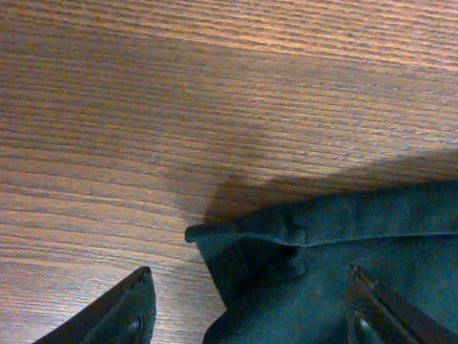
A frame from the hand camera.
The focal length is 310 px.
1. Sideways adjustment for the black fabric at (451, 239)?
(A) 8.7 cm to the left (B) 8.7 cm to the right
B
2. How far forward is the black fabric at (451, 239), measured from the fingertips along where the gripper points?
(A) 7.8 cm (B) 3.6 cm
B
